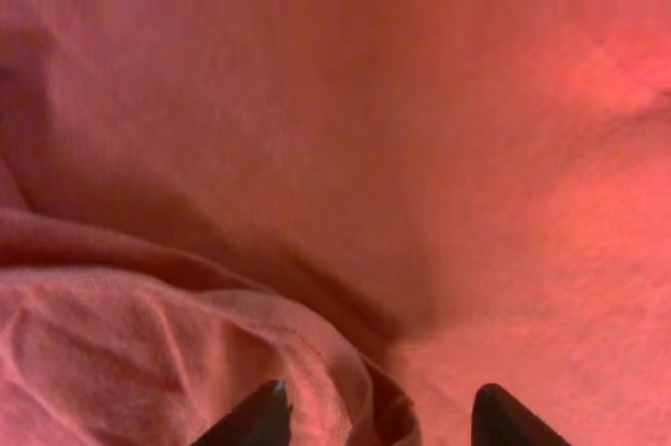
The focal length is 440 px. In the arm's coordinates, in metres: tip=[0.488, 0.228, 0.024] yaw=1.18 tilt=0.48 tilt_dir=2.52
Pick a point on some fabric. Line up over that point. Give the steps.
Fabric: pixel (398, 203)
Where the gripper would land: (369, 376)
Gap right in the picture ~ 0.007 m
Gap up in the picture ~ 0.047 m
Picture right, in the arm's axes = (cos(yaw), sin(yaw)) = (cos(1.18), sin(1.18)) = (0.381, 0.925)
Picture up, in the arm's axes = (-sin(yaw), cos(yaw)) = (-0.925, 0.381)
Move = gap right * picture right + gap up * picture up = 0.007 * (0.381, 0.925) + 0.047 * (-0.925, 0.381) = (-0.041, 0.024) m
New position = tip + move = (0.488, 0.228) + (-0.041, 0.024) = (0.447, 0.252) m
Distance to move = sqrt((-0.041)**2 + 0.024**2) = 0.048 m
Lined up before moving (within 0.02 m)? 0.048 >= 0.02, so no
